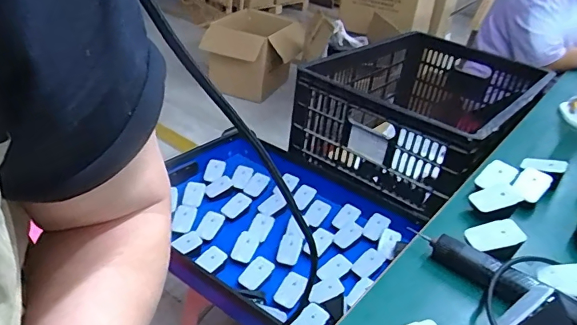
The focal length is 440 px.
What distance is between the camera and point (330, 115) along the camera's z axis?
1061 millimetres

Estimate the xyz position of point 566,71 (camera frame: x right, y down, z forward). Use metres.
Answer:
(0.819, -0.267, 1.296)

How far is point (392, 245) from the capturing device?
3.100 feet

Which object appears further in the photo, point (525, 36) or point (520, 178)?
point (525, 36)

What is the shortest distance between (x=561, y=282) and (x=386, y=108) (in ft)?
1.69

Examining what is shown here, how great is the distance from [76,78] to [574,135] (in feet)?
3.54

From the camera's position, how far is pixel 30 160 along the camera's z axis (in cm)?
17.8

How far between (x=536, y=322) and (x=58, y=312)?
0.45 metres

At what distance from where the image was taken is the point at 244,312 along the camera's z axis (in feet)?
2.46

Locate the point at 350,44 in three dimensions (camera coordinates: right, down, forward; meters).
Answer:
(0.312, -0.595, 2.245)

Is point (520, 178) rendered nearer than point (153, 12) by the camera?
No

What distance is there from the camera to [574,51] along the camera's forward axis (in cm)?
137.4

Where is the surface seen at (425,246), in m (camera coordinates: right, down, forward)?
(0.178, 0.110, 0.568)

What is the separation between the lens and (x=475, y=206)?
664 millimetres

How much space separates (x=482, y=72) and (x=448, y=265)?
1.10 m

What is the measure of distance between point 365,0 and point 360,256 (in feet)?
6.46

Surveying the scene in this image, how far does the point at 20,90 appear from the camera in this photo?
15.1 cm

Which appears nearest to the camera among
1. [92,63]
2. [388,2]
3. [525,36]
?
[92,63]

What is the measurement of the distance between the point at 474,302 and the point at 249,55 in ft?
7.37

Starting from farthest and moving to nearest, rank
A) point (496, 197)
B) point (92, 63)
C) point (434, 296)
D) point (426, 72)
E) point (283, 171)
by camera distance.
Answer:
1. point (426, 72)
2. point (283, 171)
3. point (496, 197)
4. point (434, 296)
5. point (92, 63)

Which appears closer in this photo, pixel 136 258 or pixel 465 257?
pixel 136 258

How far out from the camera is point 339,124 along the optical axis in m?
1.05

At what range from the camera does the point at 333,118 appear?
1057mm
